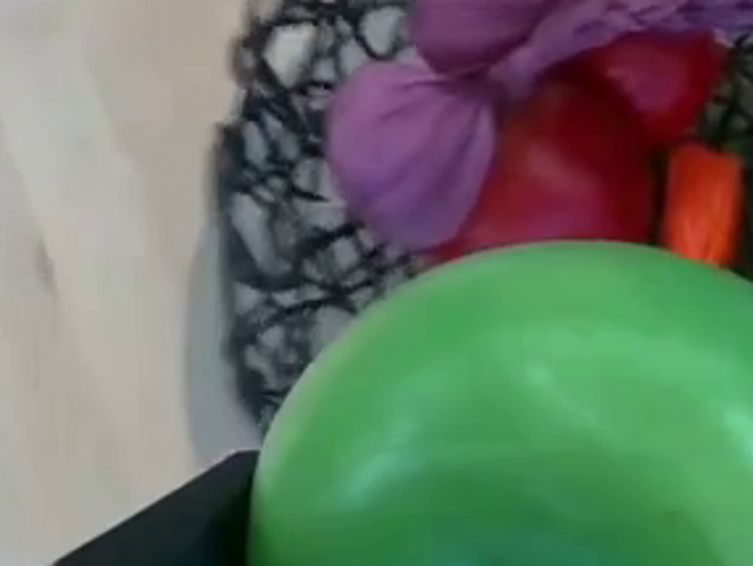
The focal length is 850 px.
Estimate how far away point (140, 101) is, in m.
0.357
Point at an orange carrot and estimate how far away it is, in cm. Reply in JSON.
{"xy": [701, 204], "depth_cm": 26.8}
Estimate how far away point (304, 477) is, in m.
0.084
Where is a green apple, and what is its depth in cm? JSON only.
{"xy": [601, 540], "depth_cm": 7.5}
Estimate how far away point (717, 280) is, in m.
0.087
